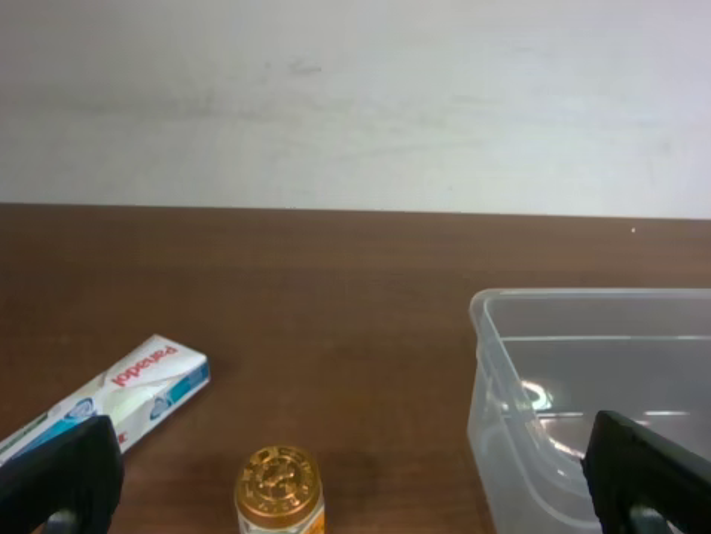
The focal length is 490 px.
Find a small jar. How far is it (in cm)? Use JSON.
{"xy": [278, 490], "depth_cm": 22.0}
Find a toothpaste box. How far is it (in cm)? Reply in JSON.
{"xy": [156, 378], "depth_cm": 31.2}
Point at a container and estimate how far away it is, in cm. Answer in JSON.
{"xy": [705, 362], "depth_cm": 31.4}
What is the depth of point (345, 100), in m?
0.58
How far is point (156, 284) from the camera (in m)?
0.46
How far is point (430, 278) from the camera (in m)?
0.50
